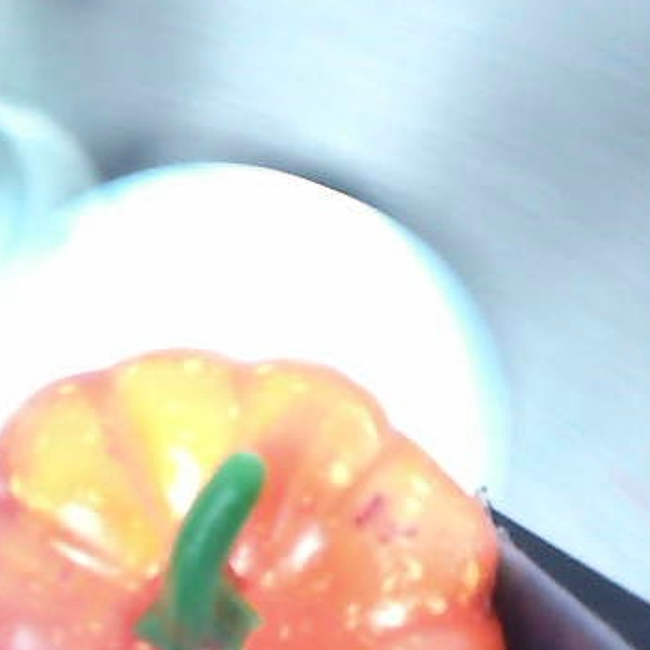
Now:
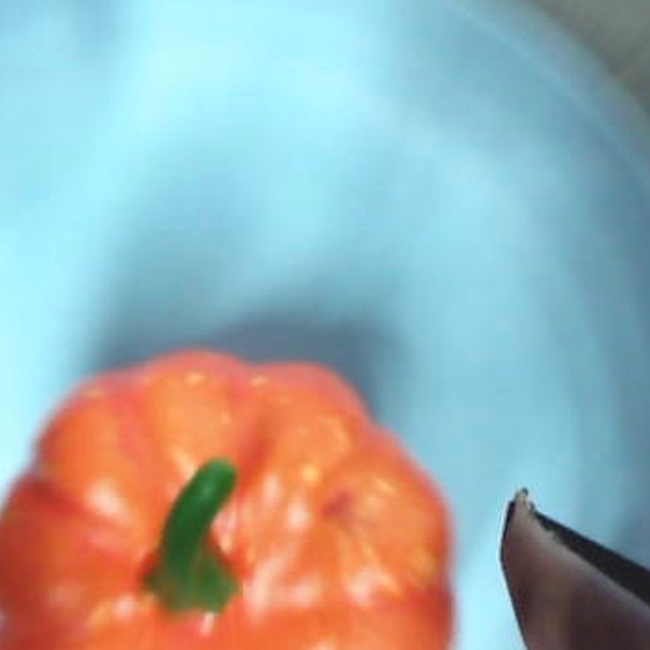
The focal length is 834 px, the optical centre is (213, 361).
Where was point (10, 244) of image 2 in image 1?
[167, 302]
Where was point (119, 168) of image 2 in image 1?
[230, 272]
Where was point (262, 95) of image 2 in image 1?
[309, 250]
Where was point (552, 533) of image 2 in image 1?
on the gripper
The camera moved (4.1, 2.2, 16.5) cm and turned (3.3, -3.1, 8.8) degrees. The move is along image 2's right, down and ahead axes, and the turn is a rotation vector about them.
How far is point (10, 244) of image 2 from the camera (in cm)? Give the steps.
Match in image 1: (167, 302)
Lens distortion: small
Corrected for the turn = (167, 302) rotated by (-3.3, 3.1, -8.8) degrees = (207, 354)
Disparity in x = 207 − 10 = 197 px
Pixels from centre = 207 − 213 = -6 px
Depth = (focal length × move right − pixels from centre × move ahead) ÷ disparity = (834 × 4.1 − (-6) × 16.5) ÷ 197 = (3419.4 − (-99)) ÷ 197 = 3518.4 ÷ 197 = 17.9 cm
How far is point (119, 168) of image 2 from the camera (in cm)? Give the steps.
Match in image 1: (230, 272)
Lens distortion: small
Corrected for the turn = (230, 272) rotated by (-3.3, 3.1, -8.8) degrees = (265, 315)
Disparity in y = 315 − 168 = 147 px
Pixels from centre = 315 − 361 = -46 px
Depth = (focal length × move down − pixels from centre × move ahead) ÷ disparity = (834 × 2.2 − (-46) × 16.5) ÷ 147 = (1834.8 − (-759)) ÷ 147 = 2593.8 ÷ 147 = 17.6 cm
